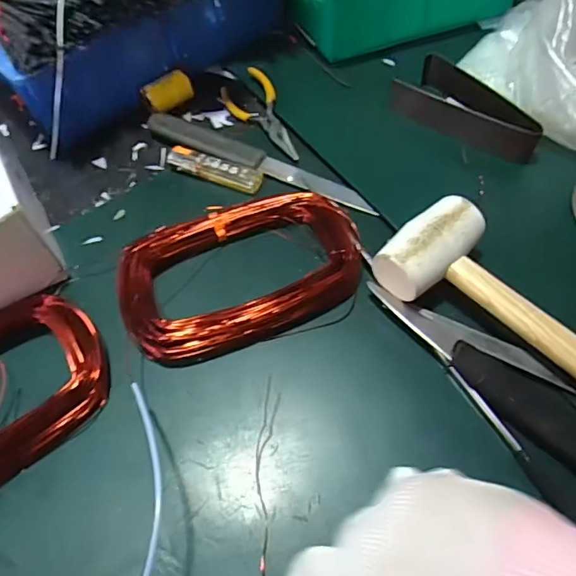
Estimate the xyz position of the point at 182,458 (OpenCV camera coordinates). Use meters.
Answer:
(-0.067, 0.108, 0.318)

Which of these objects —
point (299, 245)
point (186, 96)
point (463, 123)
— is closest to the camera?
point (299, 245)

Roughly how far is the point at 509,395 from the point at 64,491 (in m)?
0.287

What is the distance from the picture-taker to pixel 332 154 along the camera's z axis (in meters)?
0.525

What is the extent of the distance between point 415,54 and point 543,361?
0.352 meters

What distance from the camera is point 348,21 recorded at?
49.6 cm

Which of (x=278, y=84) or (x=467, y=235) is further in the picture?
(x=278, y=84)

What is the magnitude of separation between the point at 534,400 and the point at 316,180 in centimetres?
24.4

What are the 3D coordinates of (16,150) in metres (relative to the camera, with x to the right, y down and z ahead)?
(-0.259, -0.131, 0.478)

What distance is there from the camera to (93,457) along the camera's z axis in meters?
0.328

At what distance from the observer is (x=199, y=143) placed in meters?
0.457

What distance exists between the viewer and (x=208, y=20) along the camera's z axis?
49.6 cm

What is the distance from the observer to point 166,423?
33.3cm

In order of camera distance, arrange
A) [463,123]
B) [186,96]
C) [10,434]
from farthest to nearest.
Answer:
1. [186,96]
2. [463,123]
3. [10,434]

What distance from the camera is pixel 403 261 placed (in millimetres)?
332

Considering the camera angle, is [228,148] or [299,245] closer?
[299,245]

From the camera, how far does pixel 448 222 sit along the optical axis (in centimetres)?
34.5

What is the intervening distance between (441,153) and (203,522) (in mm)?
367

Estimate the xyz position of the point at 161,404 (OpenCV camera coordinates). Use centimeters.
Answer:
(-8.6, 7.9, 34.2)

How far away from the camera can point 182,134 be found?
46.3 centimetres

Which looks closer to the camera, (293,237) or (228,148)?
(293,237)

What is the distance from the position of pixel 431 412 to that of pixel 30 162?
417 millimetres

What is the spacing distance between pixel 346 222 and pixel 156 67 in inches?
10.21
